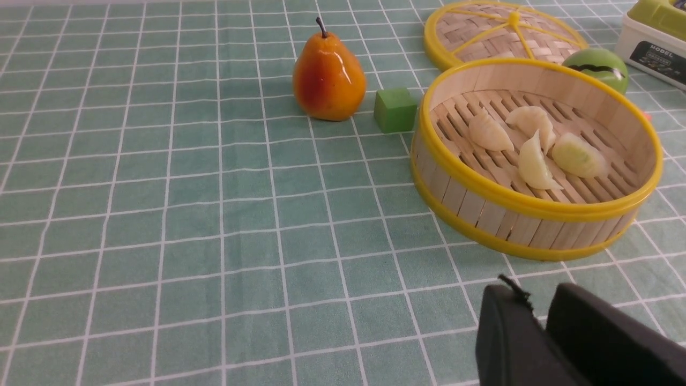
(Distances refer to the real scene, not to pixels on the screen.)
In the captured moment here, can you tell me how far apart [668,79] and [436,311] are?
0.495m

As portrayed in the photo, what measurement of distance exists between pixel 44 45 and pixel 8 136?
189 mm

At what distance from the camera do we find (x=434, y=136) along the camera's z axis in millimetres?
432

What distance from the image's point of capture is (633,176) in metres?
0.450

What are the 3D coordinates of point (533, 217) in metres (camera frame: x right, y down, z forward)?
(0.151, 0.015, 0.392)

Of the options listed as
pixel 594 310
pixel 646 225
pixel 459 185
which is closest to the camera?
pixel 594 310

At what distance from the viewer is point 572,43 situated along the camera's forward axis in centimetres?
66.2

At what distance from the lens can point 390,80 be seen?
0.620m

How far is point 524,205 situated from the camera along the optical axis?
38.6 centimetres

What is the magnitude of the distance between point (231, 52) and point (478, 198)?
1.330 feet

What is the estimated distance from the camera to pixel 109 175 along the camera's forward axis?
47.0 centimetres

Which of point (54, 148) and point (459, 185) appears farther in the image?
point (54, 148)

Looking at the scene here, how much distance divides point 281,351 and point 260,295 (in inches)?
2.04

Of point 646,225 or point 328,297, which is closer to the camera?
point 328,297

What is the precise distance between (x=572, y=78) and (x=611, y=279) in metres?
0.219

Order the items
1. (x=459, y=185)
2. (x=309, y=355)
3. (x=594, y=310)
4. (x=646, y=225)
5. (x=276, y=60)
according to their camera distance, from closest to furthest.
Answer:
1. (x=594, y=310)
2. (x=309, y=355)
3. (x=459, y=185)
4. (x=646, y=225)
5. (x=276, y=60)

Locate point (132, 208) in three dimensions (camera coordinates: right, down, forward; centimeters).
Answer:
(-19.5, 0.9, 44.2)

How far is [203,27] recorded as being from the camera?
2.252 feet

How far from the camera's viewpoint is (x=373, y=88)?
605mm

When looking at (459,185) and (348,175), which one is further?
(348,175)

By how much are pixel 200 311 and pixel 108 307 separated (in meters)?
0.069

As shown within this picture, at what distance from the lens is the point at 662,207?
1.615ft

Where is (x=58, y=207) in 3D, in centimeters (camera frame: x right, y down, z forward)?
(-25.9, 0.7, 43.8)
